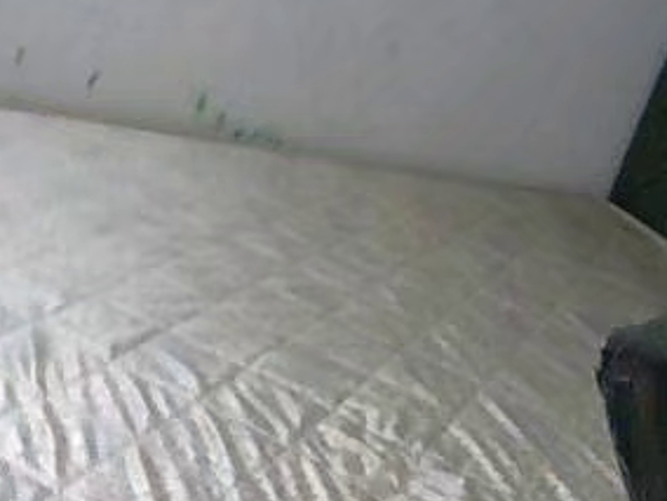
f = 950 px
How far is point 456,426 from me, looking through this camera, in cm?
That's 91.9 centimetres.
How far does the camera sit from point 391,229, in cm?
138.1 centimetres, roughly.
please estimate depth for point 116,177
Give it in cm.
Around 126.1 centimetres.
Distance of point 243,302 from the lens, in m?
The depth is 1.029 metres.
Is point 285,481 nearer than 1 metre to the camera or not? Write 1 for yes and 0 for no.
1
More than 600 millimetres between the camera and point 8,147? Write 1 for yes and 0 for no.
1
